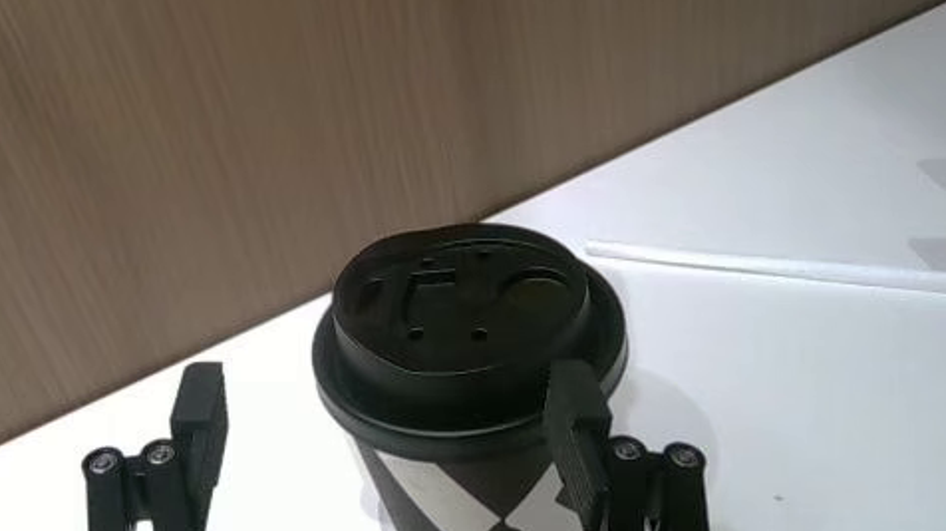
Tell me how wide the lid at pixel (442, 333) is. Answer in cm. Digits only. 8.0
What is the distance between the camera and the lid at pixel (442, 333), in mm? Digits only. 192
